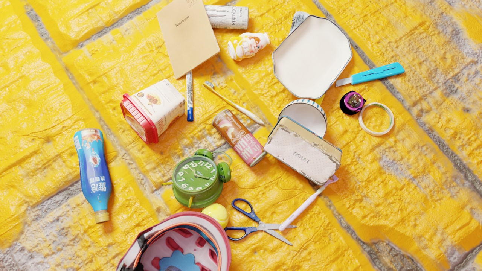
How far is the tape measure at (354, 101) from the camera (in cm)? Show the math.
Opposite edges: (342, 111), (360, 94)
Physical size ≈ 6.2 cm
Apparent size = √((360 - 342)² + (111 - 94)²) = 25 px
Focal length ≈ 350 px
Depth = focal length × physical size / apparent size = 350 × 6.2 / 25 = 86.8 cm
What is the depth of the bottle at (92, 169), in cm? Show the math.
Opposite edges: (86, 128), (101, 222)
Physical size ≈ 22.0 cm
Apparent size = √((101 - 86)² + (222 - 128)²) = 95 px
Depth = focal length × physical size / apparent size = 350 × 22.0 / 95 = 81.1 cm
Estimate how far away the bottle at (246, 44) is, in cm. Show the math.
Opposite edges: (228, 51), (268, 37)
Physical size ≈ 11.1 cm
Apparent size = √((268 - 228)² + (51 - 37)²) = 42 px
Depth = focal length × physical size / apparent size = 350 × 11.1 / 42 = 92.5 cm
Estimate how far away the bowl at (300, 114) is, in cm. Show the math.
Opposite edges: (280, 112), (326, 130)
Physical size ≈ 11.8 cm
Apparent size = √((326 - 280)² + (130 - 112)²) = 49 px
Depth = focal length × physical size / apparent size = 350 × 11.8 / 49 = 84.3 cm
